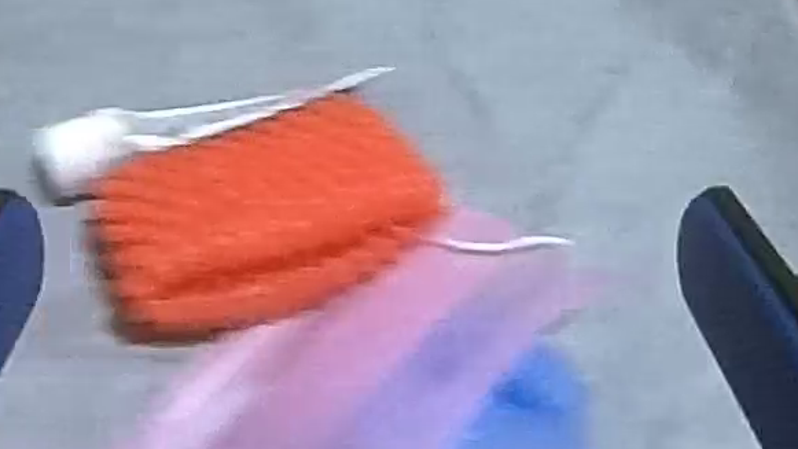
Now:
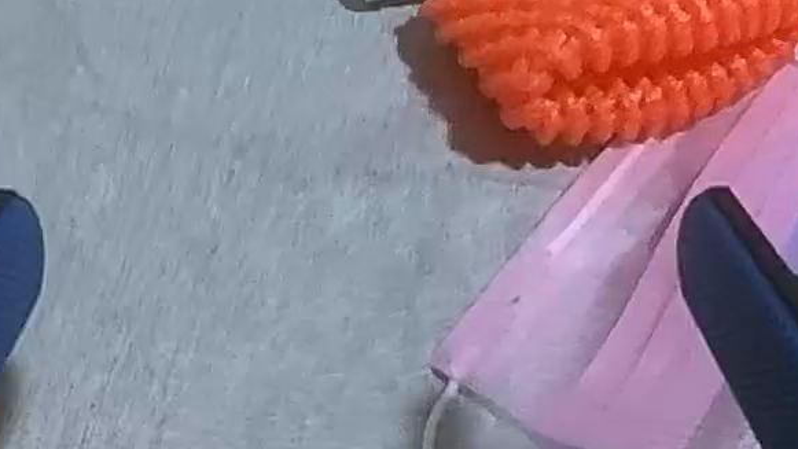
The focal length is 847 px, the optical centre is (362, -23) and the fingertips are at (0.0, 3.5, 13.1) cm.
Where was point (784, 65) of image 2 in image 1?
[413, 246]
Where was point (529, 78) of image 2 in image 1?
[143, 284]
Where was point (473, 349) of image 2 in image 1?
out of view
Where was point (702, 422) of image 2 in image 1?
out of view
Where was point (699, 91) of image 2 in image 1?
[316, 279]
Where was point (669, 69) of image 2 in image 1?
[279, 266]
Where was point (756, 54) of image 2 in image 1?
[375, 242]
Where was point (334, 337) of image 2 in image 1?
out of view
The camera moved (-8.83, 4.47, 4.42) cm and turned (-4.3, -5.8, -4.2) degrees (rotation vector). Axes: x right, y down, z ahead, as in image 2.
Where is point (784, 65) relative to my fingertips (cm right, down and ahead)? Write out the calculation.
In image 1: (413, 246)
Lens distortion: too large to triangulate
Depth ≈ 23.5 cm
Right of the camera ≈ 12.9 cm
Down from the camera ≈ 2.7 cm
Offset = (right, down, depth) − fingertips = (12.9, 2.7, 23.5) − (0.0, 3.5, 13.1) = (12.9, -0.8, 10.4) cm
Would the fingertips close on that exact spot? no
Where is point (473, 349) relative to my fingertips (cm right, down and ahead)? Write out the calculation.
In image 1: out of view, so can't triangulate
Depth ≈ 17.8 cm
Right of the camera ≈ 2.5 cm
Down from the camera ≈ 8.4 cm
Offset = (right, down, depth) − fingertips = (2.5, 8.4, 17.8) − (0.0, 3.5, 13.1) = (2.5, 4.9, 4.7) cm
Would the fingertips close on that exact spot? no
